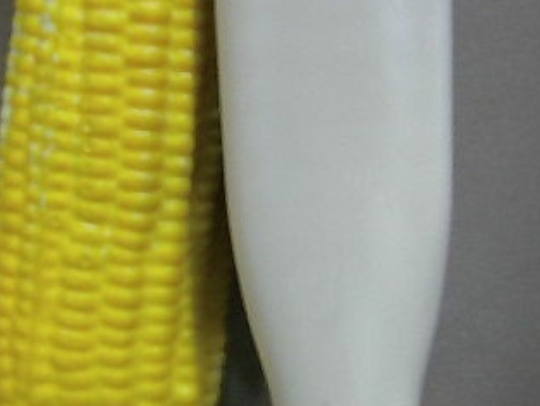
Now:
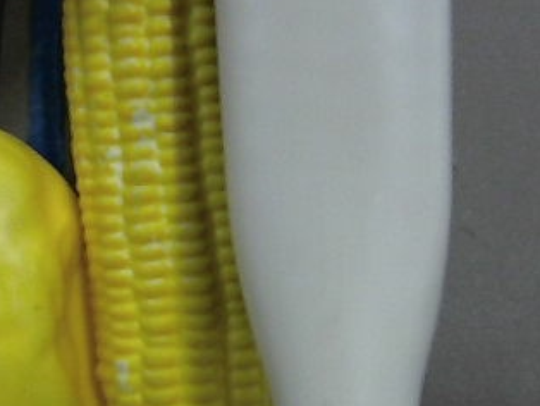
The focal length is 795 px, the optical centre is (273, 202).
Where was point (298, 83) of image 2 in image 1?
moved
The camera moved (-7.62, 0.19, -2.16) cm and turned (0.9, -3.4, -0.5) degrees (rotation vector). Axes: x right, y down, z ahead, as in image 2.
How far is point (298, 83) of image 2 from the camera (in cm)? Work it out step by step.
Same point in image 1: it moved, so can't triangulate
Depth by eye ≈ 12.1 cm
